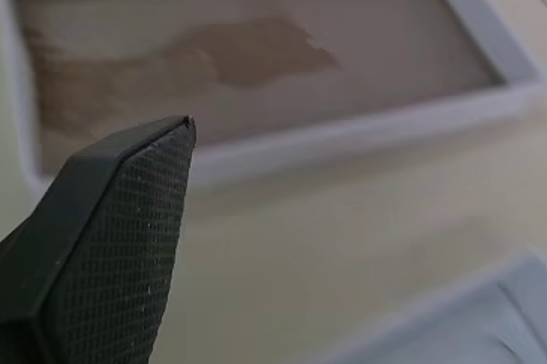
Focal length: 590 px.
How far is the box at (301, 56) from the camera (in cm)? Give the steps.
True size ≈ 19.9 cm
Endpoints: (7, 70), (523, 46)
Size in pixels = √((523 − 7)² + (70 − 46)²) = 517 px
Depth = focal length × true size ÷ size in pixels = 590 × 19.9 ÷ 517 = 22.7 cm
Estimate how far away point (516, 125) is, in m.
0.230
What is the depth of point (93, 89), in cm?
18.9
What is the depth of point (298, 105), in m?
0.207
